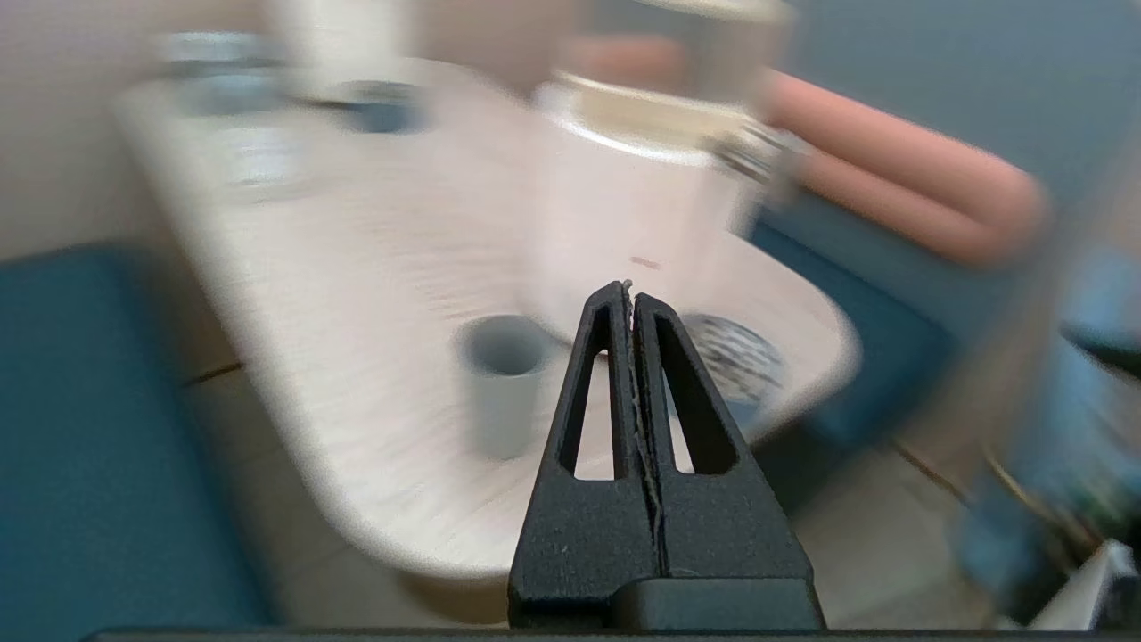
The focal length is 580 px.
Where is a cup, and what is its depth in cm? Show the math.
Pixel: (504, 344)
Edge pixels: (504, 316), (504, 459)
Apparent size = 459 - 316 = 143 px
Actual size ≈ 13.1 cm
Distance from the camera = focal length * actual size / apparent size = 580 * 13.1 / 143 = 53.1 cm
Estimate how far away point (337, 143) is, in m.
1.029
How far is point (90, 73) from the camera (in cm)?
103.3
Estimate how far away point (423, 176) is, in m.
0.959
